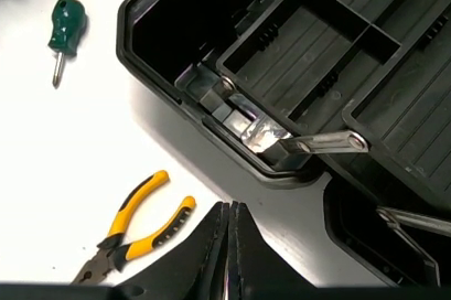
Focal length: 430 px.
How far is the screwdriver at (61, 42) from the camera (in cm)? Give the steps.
True size ≈ 2.8 cm
Edge pixels: (50, 41), (77, 44)
Size in pixels = √((77 - 50)² + (44 - 41)²) = 27 px
Depth = focal length × true size / size in pixels = 430 × 2.8 / 27 = 44.6 cm
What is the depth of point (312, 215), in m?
0.410
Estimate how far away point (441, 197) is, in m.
0.187
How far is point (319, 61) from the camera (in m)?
0.296
